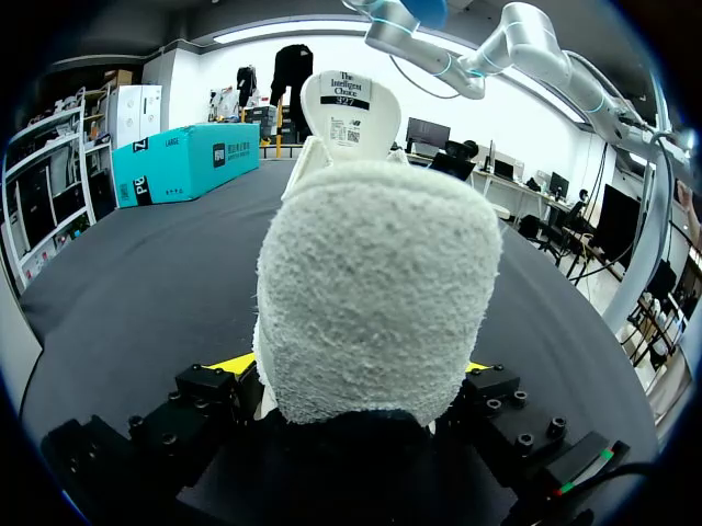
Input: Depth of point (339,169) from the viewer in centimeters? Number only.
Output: 4.5
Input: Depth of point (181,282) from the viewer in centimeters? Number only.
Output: 17.5
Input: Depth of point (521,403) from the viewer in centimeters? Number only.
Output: 5.1
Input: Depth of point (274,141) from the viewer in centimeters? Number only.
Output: 242.8
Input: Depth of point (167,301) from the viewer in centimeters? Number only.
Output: 15.1
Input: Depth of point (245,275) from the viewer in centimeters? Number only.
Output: 19.4
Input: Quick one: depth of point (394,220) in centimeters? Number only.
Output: 4.3
